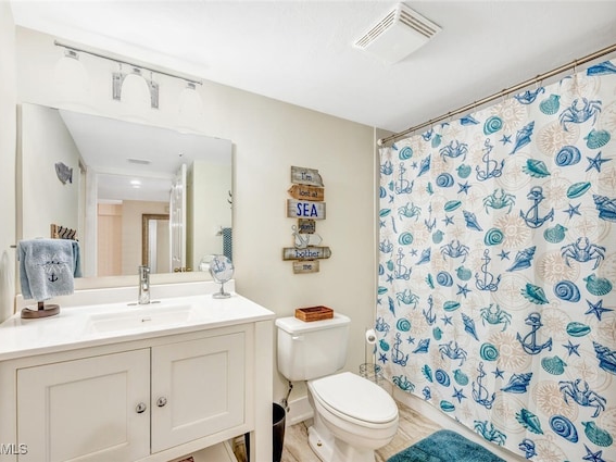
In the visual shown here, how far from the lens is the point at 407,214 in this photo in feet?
7.33

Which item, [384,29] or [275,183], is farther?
[275,183]

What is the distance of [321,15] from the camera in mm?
1289

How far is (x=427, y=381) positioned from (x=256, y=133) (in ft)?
6.73

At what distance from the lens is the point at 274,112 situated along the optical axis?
2029 mm

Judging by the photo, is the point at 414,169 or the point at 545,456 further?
the point at 414,169

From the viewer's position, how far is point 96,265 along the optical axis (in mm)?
1484

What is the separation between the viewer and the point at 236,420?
126 centimetres

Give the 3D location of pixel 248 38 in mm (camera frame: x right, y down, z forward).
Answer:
(-290, -924, 1419)

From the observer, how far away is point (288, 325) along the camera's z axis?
1.86 m

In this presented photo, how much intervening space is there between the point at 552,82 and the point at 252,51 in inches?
67.0

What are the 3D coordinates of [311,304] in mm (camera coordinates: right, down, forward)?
(20, 545, 2191)

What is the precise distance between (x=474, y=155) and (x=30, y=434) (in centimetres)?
233

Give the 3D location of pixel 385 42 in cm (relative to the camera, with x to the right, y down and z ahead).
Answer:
(36, -89, 142)

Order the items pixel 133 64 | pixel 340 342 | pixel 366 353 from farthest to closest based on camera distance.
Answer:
pixel 366 353 > pixel 340 342 > pixel 133 64

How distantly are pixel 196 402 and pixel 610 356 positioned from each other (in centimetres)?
174

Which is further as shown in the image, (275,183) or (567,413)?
(275,183)

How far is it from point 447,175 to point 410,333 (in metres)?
1.14

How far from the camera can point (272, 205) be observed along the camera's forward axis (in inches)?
79.8

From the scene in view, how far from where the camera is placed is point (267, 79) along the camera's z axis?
5.85 ft

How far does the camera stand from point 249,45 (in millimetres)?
1463

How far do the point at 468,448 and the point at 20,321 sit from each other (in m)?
2.39

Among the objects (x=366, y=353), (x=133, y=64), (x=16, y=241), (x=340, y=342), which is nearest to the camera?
(x=16, y=241)
